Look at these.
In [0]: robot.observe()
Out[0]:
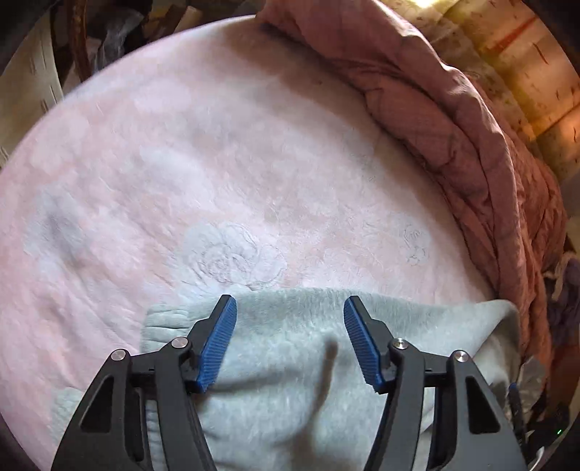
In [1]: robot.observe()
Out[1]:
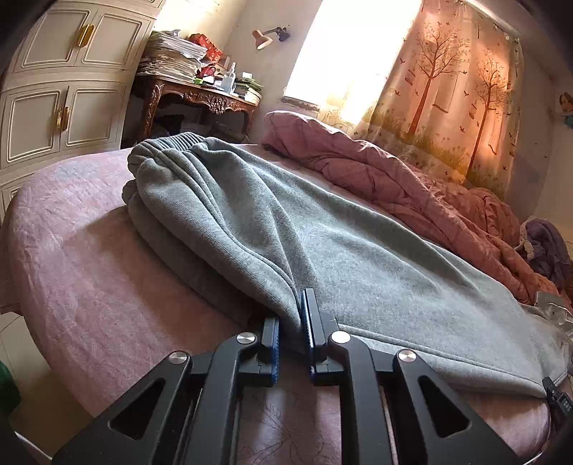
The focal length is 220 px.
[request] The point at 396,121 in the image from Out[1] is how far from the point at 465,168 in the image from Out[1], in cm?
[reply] 57 centimeters.
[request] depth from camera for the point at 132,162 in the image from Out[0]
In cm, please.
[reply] 13 centimeters.
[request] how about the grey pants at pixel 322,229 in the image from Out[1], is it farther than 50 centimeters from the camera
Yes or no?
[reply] No.
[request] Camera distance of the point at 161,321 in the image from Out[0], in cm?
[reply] 11 centimeters.
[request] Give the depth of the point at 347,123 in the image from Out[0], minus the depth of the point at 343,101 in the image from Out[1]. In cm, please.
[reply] -92 centimeters.
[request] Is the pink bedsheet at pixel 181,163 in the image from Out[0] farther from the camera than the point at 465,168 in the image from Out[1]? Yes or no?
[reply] No.
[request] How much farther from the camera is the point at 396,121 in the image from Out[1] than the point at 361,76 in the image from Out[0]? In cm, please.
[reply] 87 centimeters.
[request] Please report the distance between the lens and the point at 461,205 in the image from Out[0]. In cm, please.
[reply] 29 centimeters.
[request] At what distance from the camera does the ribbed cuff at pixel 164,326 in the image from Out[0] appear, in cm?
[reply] 10 centimeters.
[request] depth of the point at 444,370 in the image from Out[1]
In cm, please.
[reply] 9 centimeters.
